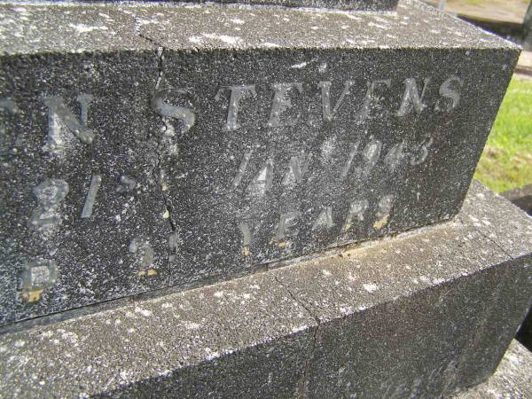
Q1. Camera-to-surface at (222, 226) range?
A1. ~61.3 cm

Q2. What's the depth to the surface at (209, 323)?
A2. ~60.2 cm

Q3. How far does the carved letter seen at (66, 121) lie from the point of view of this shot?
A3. ~50.3 cm

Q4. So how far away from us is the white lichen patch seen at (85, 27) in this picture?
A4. ~52.4 cm

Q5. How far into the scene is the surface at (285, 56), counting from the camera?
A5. ~56.3 cm

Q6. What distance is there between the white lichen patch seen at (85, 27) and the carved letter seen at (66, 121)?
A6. ~7.1 cm

